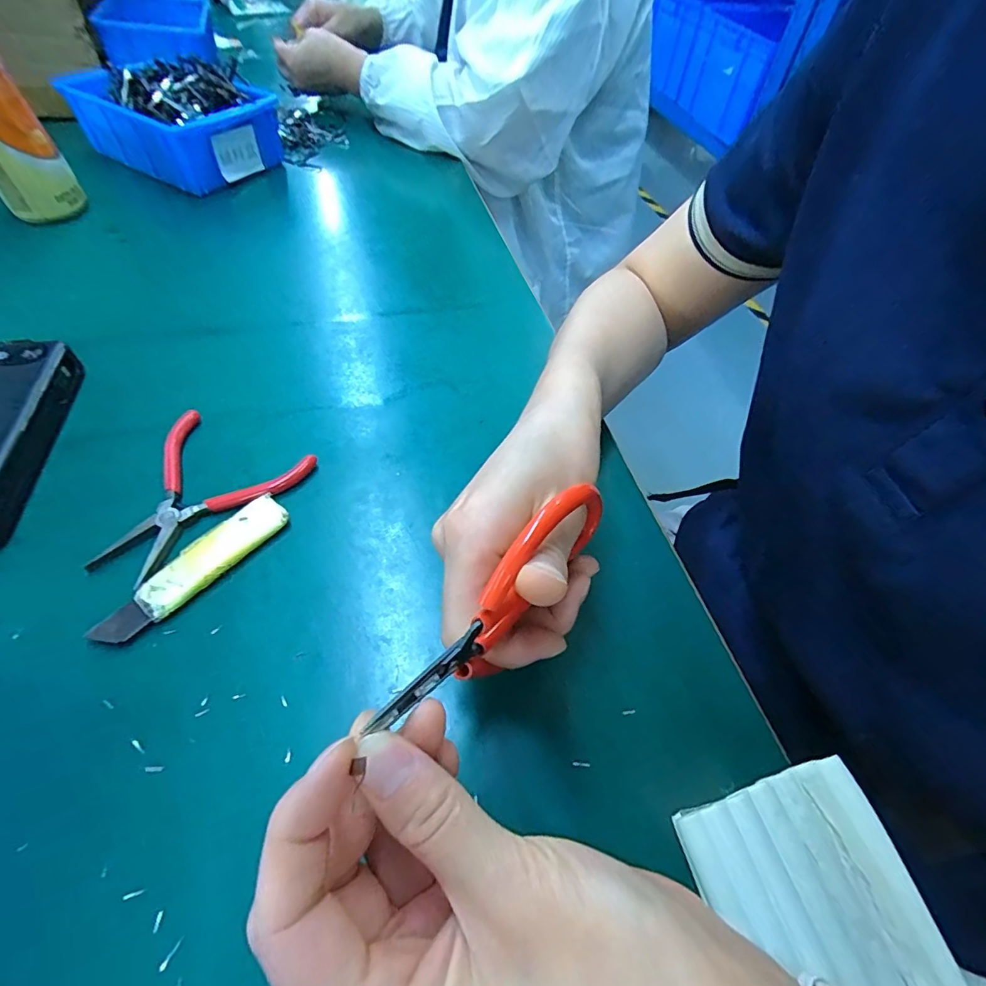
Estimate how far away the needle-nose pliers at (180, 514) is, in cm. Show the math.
Edges: (84, 568), (316, 459)
Real span across the line of sight ≈ 15.4 cm
Span in the image = √((316 - 84)² + (568 - 459)²) = 256 px
Focal length ≈ 490 px
Depth = focal length × real span / span in the image = 490 × 15.4 / 256 = 29.5 cm
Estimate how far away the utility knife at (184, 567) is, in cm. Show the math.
Edges: (99, 642), (279, 503)
Real span across the line of sight ≈ 12.2 cm
Span in the image = √((279 - 99)² + (642 - 503)²) = 227 px
Depth = focal length × real span / span in the image = 490 × 12.2 / 227 = 26.3 cm
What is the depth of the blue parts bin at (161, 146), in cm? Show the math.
Edges: (52, 87), (277, 102)
Real span across the line of sight ≈ 24.3 cm
Span in the image = √((277 - 52)² + (102 - 87)²) = 225 px
Depth = focal length × real span / span in the image = 490 × 24.3 / 225 = 52.9 cm
